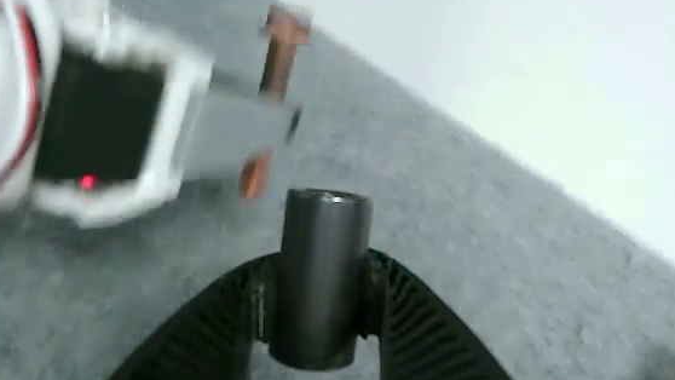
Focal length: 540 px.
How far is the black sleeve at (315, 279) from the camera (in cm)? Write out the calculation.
Actual span ~ 3.8 cm
Edge pixels: (306, 369), (326, 190)
Apparent span = sqrt((326 - 306)**2 + (369 - 190)**2) = 180 px
Distance from the camera = focal length * actual span / apparent span = 540 * 3.8 / 180 = 11.4 cm
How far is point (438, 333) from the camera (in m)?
0.098
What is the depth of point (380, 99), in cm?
52.1
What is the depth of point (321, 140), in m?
0.421
